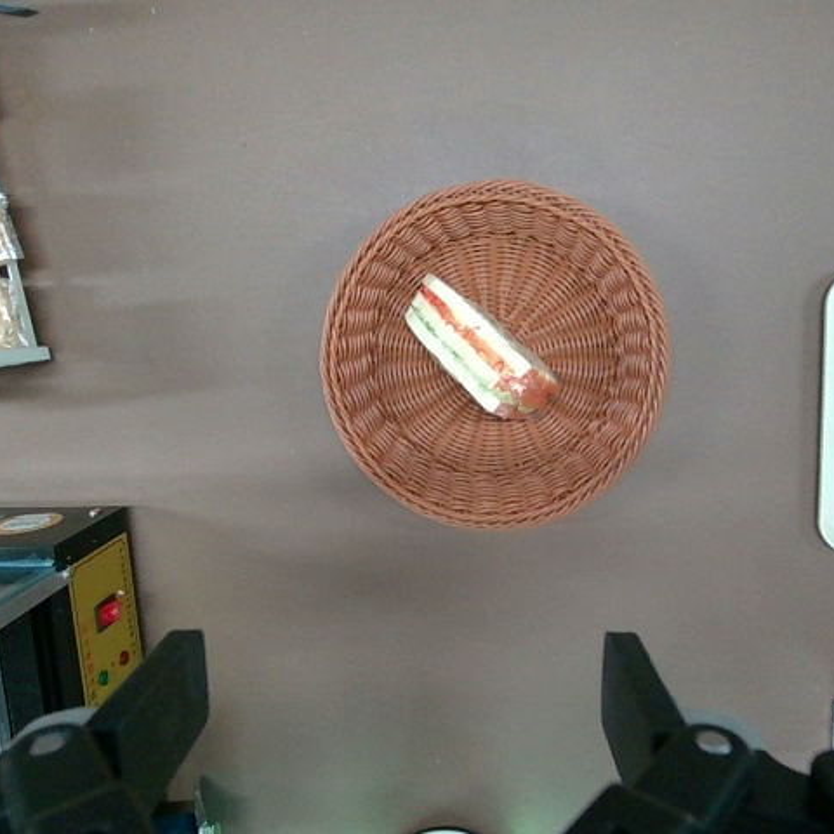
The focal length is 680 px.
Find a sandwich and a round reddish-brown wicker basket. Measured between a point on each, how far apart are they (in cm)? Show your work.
Sandwich: at (482, 346), depth ≈ 51.7 cm
Round reddish-brown wicker basket: at (386, 435), depth ≈ 61.4 cm
Gap in the image plane ≈ 10.9 cm
Depth gap = 61.4 − 51.7 = 9.7 cm
Straight-line distance = √(gap in the image plane² + depth gap²) = √(10.9² + 9.7²) = 14.6 cm
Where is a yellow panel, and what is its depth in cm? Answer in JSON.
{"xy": [91, 610], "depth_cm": 59.1}
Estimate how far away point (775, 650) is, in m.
0.66
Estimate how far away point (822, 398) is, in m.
0.61
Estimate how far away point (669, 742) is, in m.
0.11
